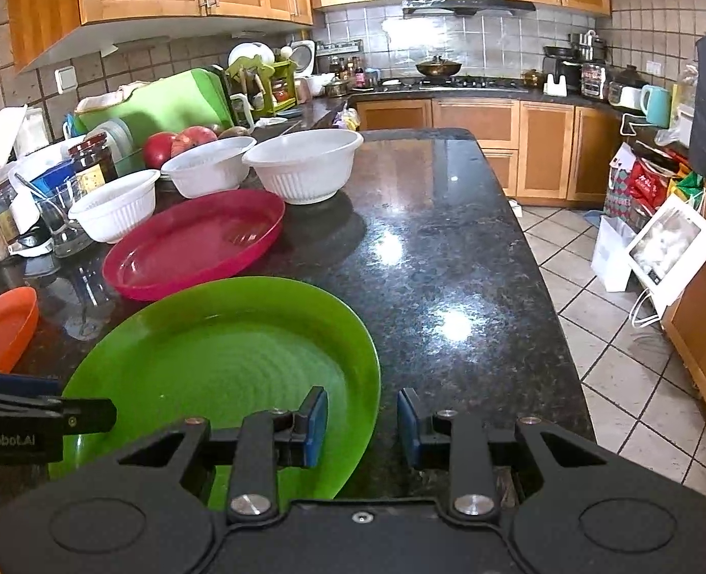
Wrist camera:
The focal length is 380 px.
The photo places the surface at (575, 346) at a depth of 144.1 cm.
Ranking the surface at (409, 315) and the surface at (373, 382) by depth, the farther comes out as the surface at (409, 315).
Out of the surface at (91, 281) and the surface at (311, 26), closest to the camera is the surface at (91, 281).
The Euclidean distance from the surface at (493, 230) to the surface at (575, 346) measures 144.6 cm.
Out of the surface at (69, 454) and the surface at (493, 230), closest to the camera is the surface at (69, 454).
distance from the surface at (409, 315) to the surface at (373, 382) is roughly 9.0 cm
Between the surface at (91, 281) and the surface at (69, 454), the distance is 24.2 cm.
